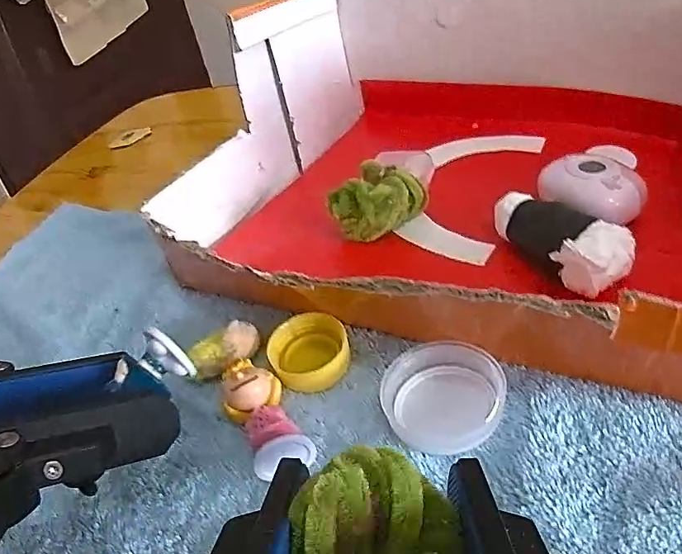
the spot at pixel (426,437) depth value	15.6 centimeters
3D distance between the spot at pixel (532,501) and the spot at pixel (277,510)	8.0 centimeters
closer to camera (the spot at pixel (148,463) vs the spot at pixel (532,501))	The spot at pixel (532,501)
